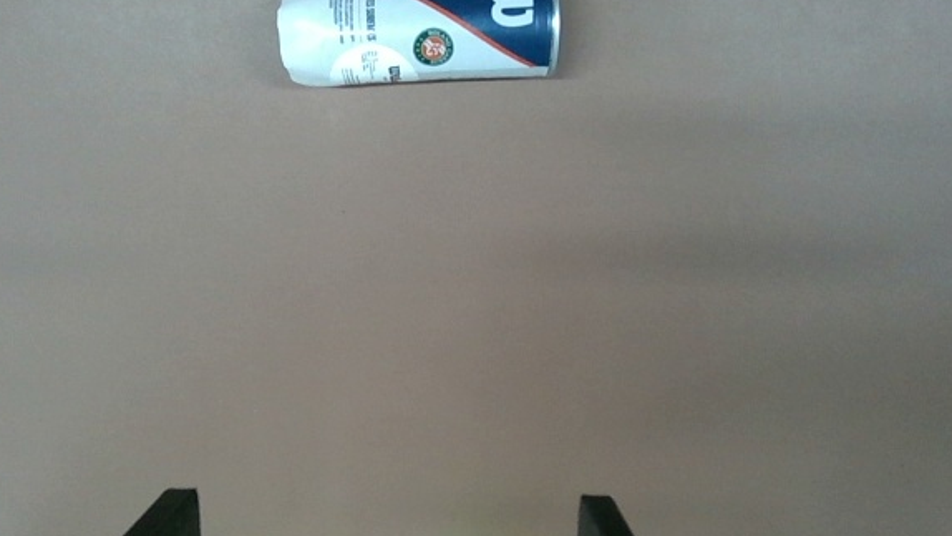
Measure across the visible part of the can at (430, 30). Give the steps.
Real size ~ 21.1 cm
Edge pixels: (278, 38), (560, 25)
Apparent size = sqrt((560 - 278)**2 + (38 - 25)**2) = 282 px
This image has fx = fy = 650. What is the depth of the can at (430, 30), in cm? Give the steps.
Distance = focal length * real size / apparent size = 650 * 21.1 / 282 = 48.6 cm
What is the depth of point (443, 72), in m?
0.499
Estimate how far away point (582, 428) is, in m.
0.669
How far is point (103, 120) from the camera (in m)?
0.576
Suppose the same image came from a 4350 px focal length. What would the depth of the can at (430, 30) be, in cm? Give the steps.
Distance = focal length * real size / apparent size = 4350 * 21.1 / 282 = 325.5 cm
